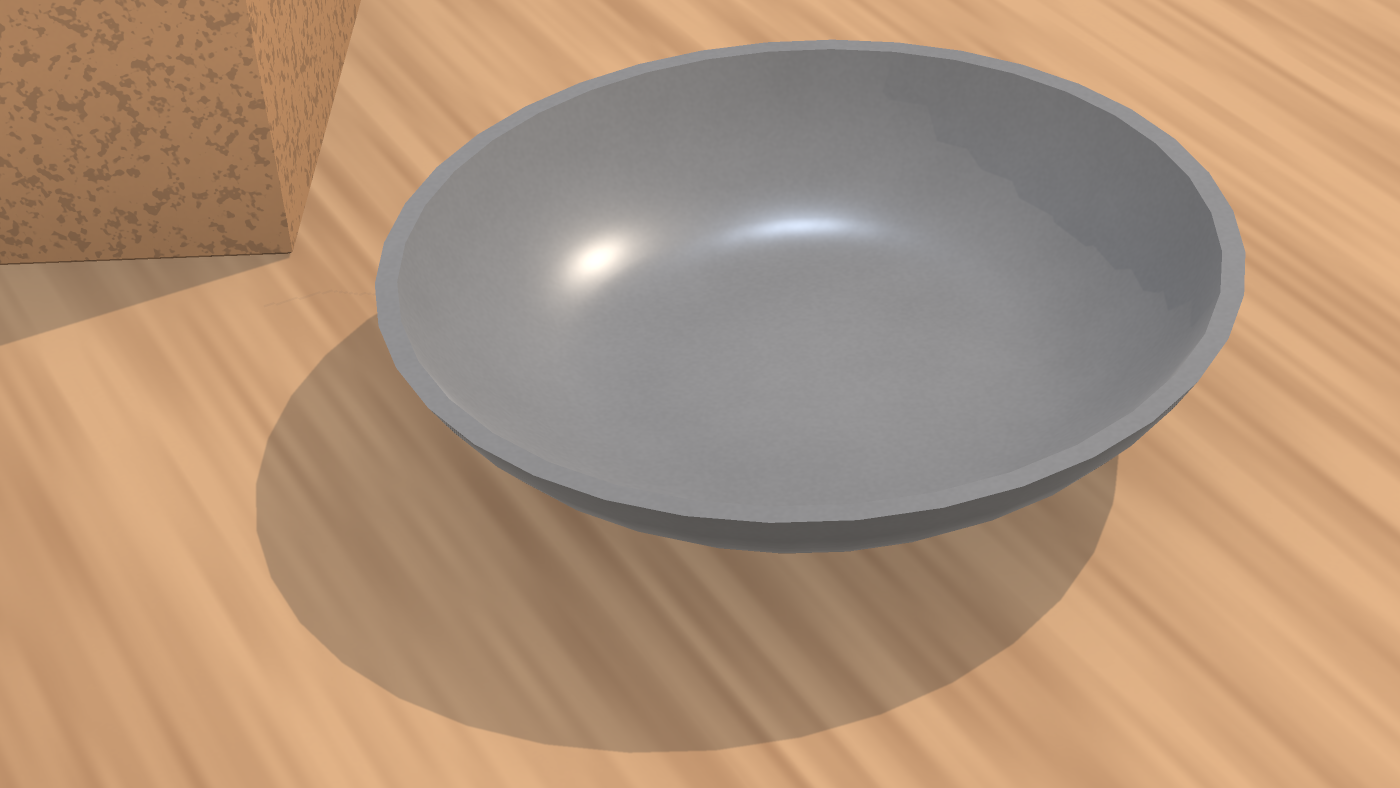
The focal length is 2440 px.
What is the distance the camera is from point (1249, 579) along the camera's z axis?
306 millimetres

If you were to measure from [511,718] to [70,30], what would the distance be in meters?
0.131

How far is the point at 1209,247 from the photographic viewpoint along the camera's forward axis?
0.324 m

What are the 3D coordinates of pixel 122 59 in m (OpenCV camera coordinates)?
(-0.085, -0.049, 0.358)

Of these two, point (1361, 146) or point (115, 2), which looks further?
point (1361, 146)

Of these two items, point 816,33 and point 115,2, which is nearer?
point 115,2

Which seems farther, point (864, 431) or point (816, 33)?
point (816, 33)

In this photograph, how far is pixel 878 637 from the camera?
0.301 m

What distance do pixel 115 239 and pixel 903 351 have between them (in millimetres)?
125

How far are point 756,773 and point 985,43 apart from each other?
178mm

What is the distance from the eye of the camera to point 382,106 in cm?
41.5

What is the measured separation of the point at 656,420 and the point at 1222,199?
83mm

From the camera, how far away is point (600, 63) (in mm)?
423

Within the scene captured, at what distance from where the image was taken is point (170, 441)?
13.46 inches

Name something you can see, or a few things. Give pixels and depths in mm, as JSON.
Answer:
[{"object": "bowl", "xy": [810, 291], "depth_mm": 356}]

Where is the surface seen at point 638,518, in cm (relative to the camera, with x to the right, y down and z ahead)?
(-0.7, 1.5, 28.9)

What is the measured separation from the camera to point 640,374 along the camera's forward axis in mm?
342

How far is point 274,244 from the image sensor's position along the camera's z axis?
377 millimetres
